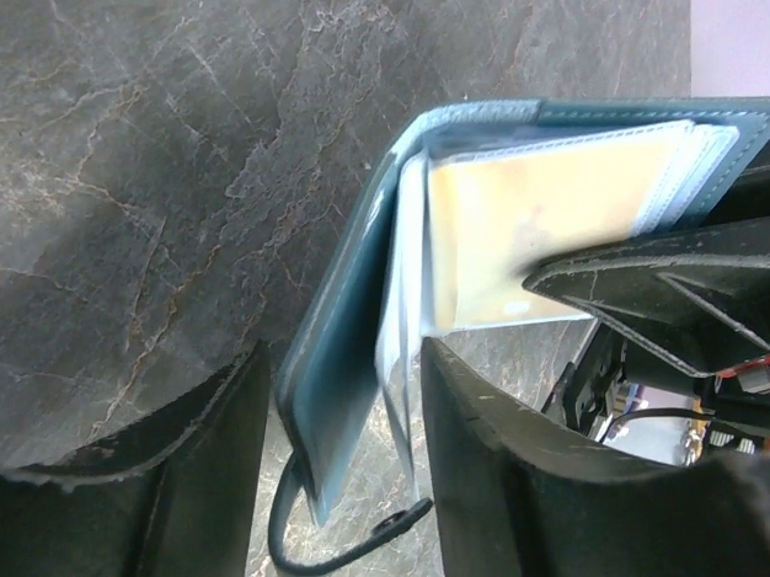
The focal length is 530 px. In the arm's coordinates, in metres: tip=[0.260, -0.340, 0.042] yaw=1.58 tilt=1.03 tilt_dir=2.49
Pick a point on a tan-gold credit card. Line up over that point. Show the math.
Tan-gold credit card: at (547, 220)
Where the gripper would land: (269, 330)
Error right in the picture ≈ 0.033 m
Error up in the picture ≈ 0.036 m
Picture right, in the arm's axes = (cos(yaw), sin(yaw)) = (cos(1.58), sin(1.58)) = (-0.009, 1.000)
Picture up, in the arm's axes = (-sin(yaw), cos(yaw)) = (-1.000, -0.009)
Move = error right × picture right + error up × picture up = 0.033 × (-0.009, 1.000) + 0.036 × (-1.000, -0.009) = (-0.036, 0.033) m
New position = tip + move = (0.260, -0.340) + (-0.036, 0.033) = (0.224, -0.307) m
Distance to move = √((-0.036)² + 0.033²) = 0.049 m
Lined up already (within 0.02 m)? 0.049 ≥ 0.02, so no
